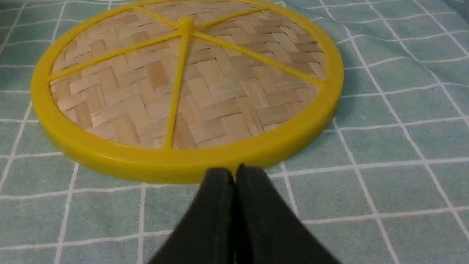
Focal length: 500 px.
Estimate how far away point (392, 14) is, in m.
0.49
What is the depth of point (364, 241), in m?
0.27
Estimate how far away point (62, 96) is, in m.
0.36
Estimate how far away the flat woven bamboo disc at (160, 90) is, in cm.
36.3
